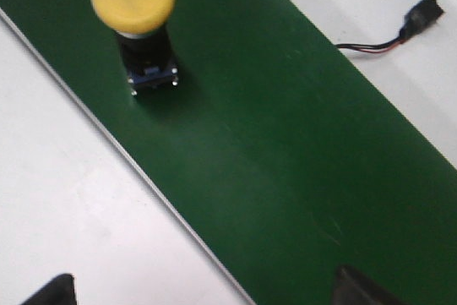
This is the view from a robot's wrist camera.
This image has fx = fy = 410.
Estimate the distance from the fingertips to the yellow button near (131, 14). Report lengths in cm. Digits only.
13.2
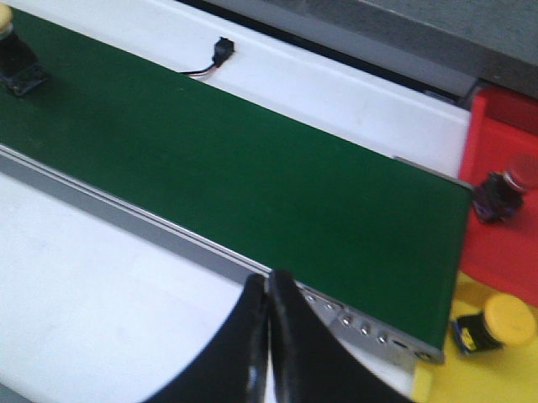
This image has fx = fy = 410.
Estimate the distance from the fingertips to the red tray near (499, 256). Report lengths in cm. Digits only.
38.0
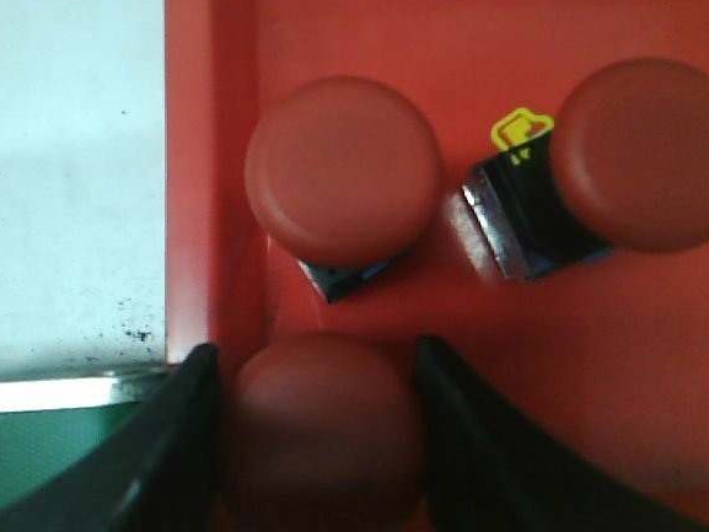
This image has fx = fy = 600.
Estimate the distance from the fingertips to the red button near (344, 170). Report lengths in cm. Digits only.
4.2
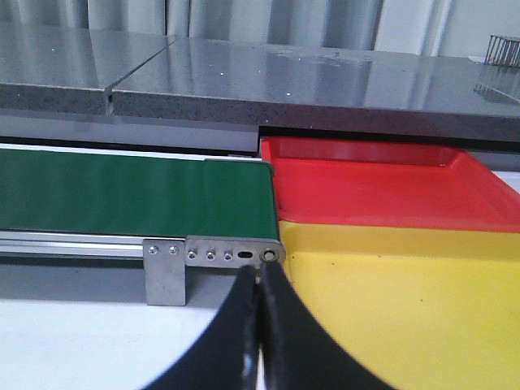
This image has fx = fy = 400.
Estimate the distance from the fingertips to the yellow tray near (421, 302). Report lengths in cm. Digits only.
29.9
